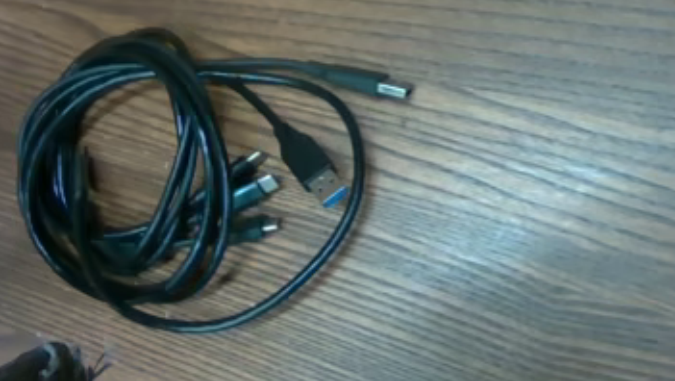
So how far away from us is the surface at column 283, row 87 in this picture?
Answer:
29.6 centimeters
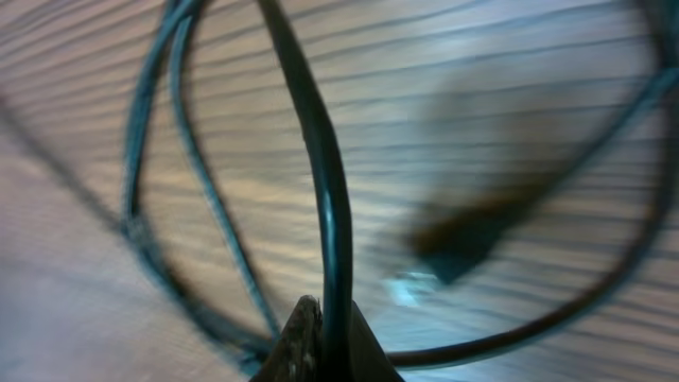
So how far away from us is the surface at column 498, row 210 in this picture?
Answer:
11.3 centimeters
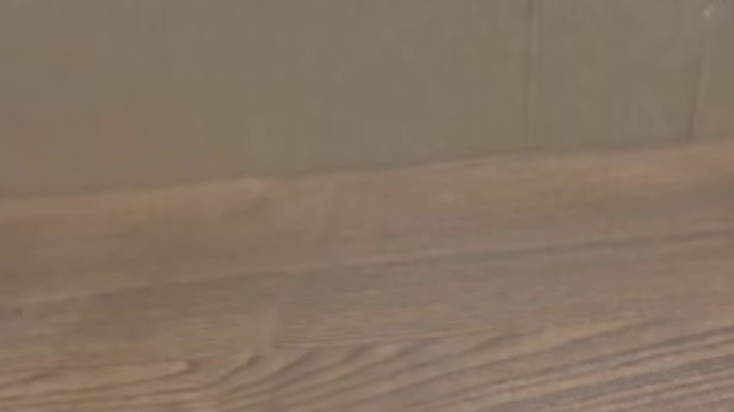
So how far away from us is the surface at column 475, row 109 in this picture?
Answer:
61.6 centimeters
